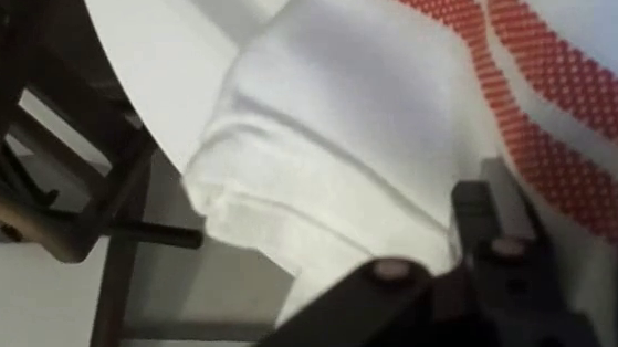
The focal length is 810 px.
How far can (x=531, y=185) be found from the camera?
5.67 inches

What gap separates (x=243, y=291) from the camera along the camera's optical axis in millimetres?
1473

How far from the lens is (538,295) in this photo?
0.114 meters

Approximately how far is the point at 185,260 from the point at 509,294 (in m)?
1.432

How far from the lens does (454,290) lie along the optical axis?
0.125m

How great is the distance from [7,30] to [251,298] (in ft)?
2.114

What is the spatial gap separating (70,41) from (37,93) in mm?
512

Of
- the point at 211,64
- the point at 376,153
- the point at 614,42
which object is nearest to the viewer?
the point at 614,42

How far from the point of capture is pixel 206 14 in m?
0.425

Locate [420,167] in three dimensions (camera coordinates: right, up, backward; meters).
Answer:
(0.024, 0.001, -0.172)

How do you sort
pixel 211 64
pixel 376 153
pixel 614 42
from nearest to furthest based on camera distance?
pixel 614 42
pixel 376 153
pixel 211 64

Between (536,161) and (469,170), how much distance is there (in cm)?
2.5

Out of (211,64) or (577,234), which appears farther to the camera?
(211,64)

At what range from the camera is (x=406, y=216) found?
0.173 meters

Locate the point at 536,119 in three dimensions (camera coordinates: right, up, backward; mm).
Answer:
(41, 10, -143)

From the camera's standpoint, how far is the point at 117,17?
1.610 ft

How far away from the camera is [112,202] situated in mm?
1204

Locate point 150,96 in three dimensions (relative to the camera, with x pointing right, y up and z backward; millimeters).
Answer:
(-103, 52, -550)

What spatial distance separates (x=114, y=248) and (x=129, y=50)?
935 mm

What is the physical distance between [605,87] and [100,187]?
111.9cm

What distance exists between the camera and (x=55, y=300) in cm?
137.0

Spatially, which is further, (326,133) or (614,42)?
(326,133)

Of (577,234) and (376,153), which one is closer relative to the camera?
(577,234)
